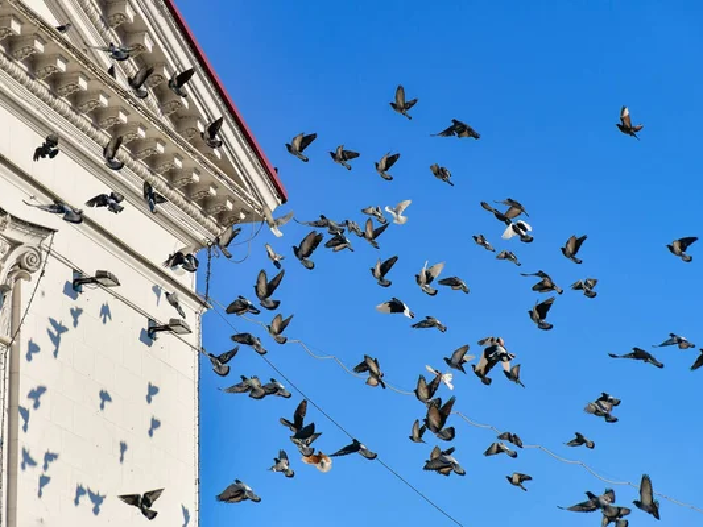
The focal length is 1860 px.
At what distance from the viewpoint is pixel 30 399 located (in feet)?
64.5

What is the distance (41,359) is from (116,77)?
13.5 ft

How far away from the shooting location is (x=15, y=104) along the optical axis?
65.9 feet

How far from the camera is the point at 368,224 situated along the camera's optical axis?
2170 centimetres

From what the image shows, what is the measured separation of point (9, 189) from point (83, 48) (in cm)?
251

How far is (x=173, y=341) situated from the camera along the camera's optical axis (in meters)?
23.3

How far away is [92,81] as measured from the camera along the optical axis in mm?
21172

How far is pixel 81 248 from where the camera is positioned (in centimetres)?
2136

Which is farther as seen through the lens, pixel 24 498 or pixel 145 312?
pixel 145 312

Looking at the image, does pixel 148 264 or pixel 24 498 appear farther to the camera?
pixel 148 264

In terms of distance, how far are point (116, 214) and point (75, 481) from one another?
364 cm

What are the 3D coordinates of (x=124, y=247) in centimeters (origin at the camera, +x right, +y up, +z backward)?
(-271, 20, -2226)

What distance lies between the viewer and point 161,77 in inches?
909

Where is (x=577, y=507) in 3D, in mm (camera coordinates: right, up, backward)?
(2546, -2762, -21034)

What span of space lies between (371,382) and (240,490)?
1991mm

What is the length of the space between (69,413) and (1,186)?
2.62 meters

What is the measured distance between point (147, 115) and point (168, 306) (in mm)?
2586

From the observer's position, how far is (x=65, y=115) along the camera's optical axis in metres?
21.1

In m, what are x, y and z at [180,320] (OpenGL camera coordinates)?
(-2.12, -0.71, -23.03)

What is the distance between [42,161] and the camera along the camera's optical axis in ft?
67.7
